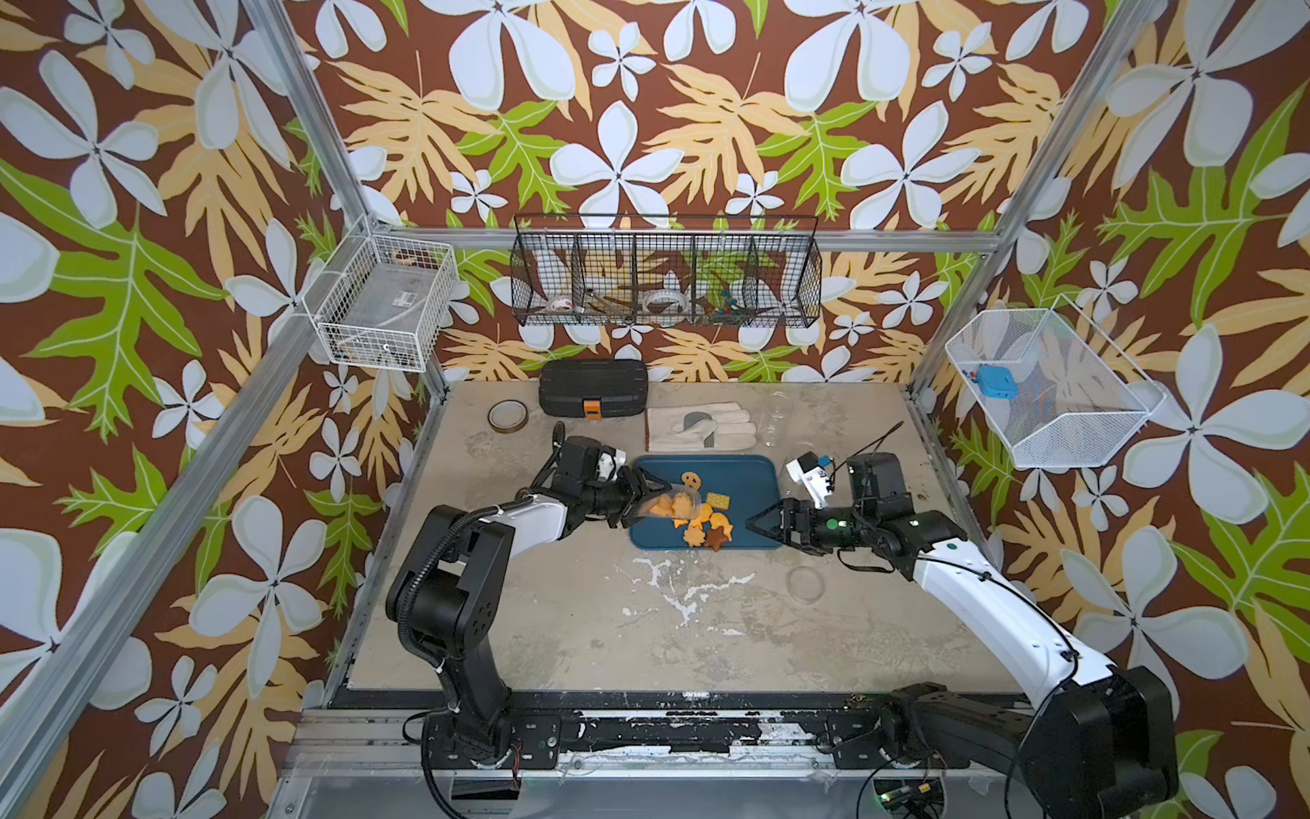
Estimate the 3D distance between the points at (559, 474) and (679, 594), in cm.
32.6
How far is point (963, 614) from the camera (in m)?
0.528
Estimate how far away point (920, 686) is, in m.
0.699
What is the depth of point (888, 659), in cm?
83.8
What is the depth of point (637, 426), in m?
1.158
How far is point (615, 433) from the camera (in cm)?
115.4
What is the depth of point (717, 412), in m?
1.171
